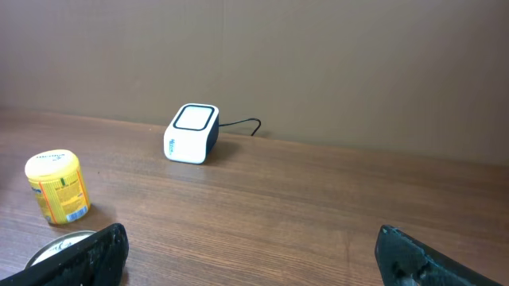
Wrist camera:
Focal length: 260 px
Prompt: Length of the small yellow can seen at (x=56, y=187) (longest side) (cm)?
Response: 10 centimeters

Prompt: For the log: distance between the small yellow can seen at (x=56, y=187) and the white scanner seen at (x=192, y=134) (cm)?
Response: 23 centimeters

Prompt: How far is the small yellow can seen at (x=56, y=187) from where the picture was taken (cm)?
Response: 33 centimeters

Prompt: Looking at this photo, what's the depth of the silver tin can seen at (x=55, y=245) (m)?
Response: 0.28 meters

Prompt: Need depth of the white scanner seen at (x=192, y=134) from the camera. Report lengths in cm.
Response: 51 centimeters

